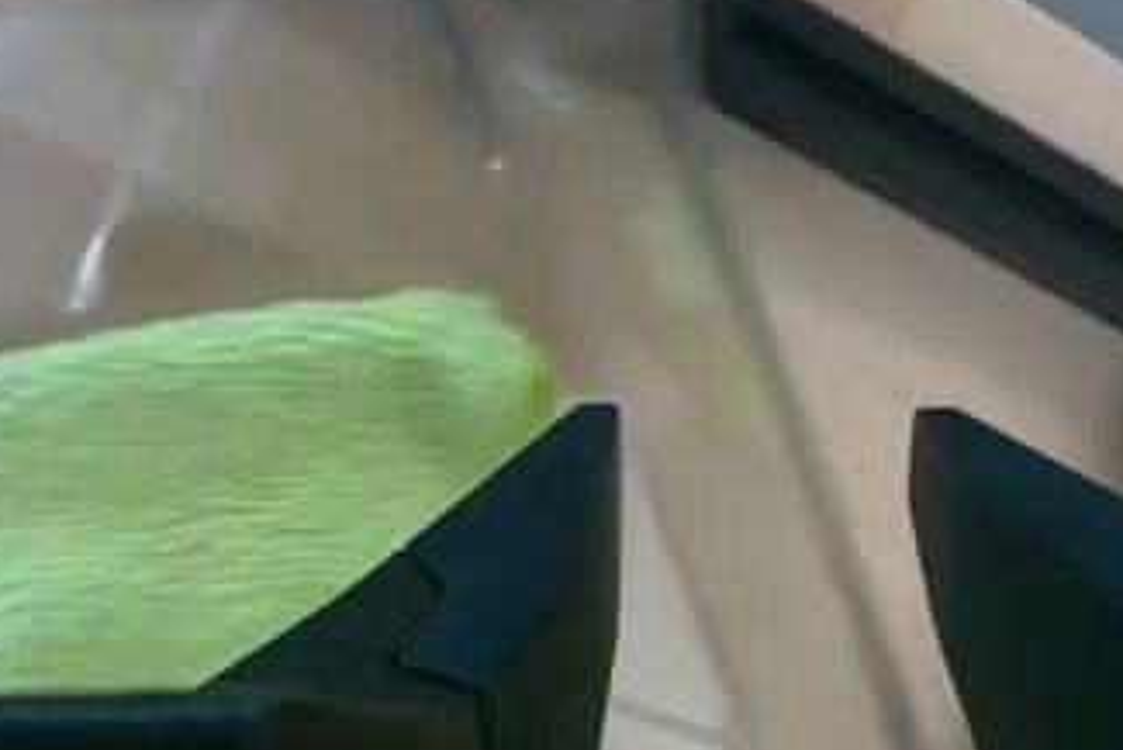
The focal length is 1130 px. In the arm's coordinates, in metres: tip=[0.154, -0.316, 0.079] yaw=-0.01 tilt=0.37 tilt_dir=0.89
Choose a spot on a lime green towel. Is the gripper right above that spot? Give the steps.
Lime green towel: at (46, 520)
Spot straight below the gripper: (630, 333)
Error right in the image ≈ -0.082 m
Error up in the image ≈ -0.018 m
Image right, in the arm's axes = (cos(yaw), sin(yaw)) = (cos(-0.01), sin(-0.01)) = (1.000, -0.010)
Image up, in the arm's axes = (-sin(yaw), cos(yaw)) = (0.010, 1.000)
Move = error right × image right + error up × image up = -0.082 × (1.000, -0.010) + (-0.018) × (0.010, 1.000) = (-0.082, -0.017) m
Target = tip + move = (0.154, -0.316) + (-0.082, -0.017) = (0.072, -0.333) m
Length of the move = √((-0.082)² + (-0.017)²) = 0.084 m
Lined up (within 0.02 m)? 0.084 ≥ 0.02, so no
